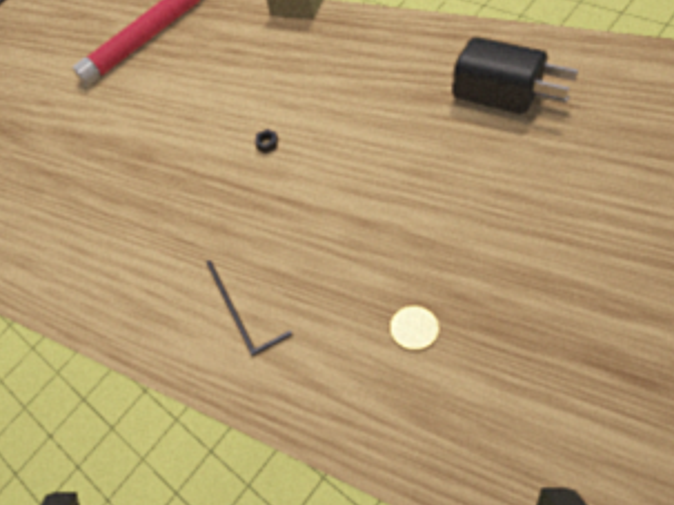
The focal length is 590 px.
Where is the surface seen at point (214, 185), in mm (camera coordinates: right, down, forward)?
(-74, -40, 346)

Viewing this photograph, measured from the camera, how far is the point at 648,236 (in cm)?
29.9

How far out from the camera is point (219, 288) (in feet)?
1.007

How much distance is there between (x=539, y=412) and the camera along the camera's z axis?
26.3 cm

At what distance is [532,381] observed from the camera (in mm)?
270

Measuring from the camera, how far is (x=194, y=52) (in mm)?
409

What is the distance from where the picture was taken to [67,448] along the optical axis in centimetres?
27.3

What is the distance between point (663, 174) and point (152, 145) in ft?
0.925

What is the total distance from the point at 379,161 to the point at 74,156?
0.659 feet

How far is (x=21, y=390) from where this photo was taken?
29.1 cm

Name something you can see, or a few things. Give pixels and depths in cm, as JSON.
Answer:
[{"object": "nut", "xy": [265, 145], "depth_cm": 34.7}, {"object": "hex key", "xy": [239, 321], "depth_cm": 29.5}, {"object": "marker", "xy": [141, 30], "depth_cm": 40.9}, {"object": "coin", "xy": [414, 328], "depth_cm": 28.5}, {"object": "charger", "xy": [506, 76], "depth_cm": 32.4}]

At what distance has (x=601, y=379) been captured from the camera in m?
0.268

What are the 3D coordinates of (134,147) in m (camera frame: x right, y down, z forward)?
(-0.133, -0.068, 0.370)
